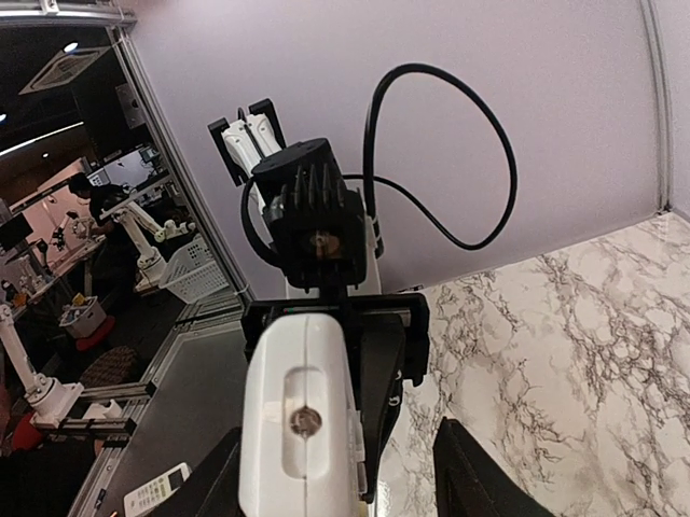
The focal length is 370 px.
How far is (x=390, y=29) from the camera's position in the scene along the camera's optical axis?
56.2 cm

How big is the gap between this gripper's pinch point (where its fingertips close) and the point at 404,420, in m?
0.425

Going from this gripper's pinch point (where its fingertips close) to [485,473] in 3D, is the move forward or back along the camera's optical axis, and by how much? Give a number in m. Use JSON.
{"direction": "back", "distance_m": 0.028}

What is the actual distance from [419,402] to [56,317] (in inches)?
120.93

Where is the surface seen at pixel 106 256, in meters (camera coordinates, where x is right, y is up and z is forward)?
(-2.157, -0.009, 3.032)

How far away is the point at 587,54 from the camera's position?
0.538 m

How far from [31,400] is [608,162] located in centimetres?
145.6

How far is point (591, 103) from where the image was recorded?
583mm

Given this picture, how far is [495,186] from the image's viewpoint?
67.4 centimetres

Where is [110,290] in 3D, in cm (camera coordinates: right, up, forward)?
(-208.5, -31.8, 299.4)

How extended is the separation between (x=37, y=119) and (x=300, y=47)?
4.158m

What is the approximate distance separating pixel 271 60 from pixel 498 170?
475 mm

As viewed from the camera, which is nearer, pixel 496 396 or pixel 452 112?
pixel 496 396

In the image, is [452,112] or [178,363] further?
[178,363]

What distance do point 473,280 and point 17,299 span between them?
11.270 feet

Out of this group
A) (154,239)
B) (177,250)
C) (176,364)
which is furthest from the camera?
(154,239)

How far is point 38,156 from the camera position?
3.030 m

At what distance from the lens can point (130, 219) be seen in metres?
1.208

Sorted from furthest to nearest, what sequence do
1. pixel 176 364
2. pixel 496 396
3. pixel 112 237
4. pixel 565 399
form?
1. pixel 112 237
2. pixel 176 364
3. pixel 496 396
4. pixel 565 399

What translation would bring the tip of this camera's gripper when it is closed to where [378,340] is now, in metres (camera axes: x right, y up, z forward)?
(0.018, 0.011, 0.076)

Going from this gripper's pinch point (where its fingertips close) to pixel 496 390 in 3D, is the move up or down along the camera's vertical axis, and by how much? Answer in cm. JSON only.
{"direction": "down", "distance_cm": 13.2}

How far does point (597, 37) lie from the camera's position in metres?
0.518

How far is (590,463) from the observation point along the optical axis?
303 millimetres

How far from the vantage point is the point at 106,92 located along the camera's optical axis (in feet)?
2.289

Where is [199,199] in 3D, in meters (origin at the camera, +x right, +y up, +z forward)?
(-0.287, 0.118, 0.742)

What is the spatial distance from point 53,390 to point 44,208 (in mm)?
3162

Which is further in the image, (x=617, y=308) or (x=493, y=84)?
(x=493, y=84)
